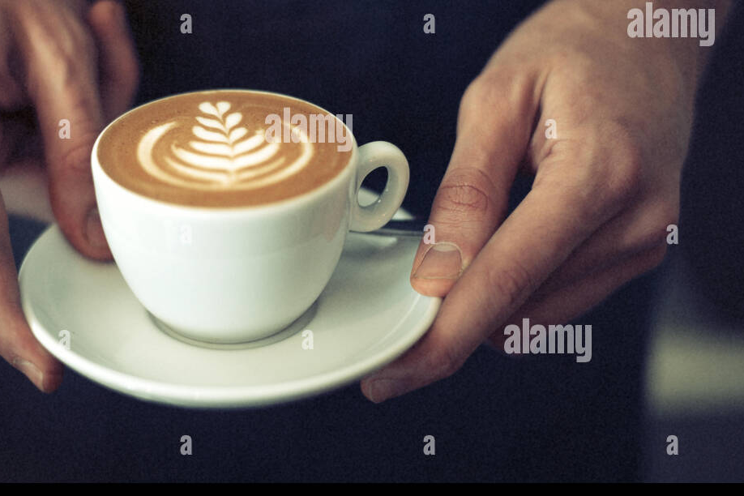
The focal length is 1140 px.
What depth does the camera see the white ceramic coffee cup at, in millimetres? 389
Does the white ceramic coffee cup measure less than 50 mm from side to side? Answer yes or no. No.
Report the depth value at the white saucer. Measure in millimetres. 402
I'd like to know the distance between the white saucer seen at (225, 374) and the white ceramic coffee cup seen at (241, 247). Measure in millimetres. 48
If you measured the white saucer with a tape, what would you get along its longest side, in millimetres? 146
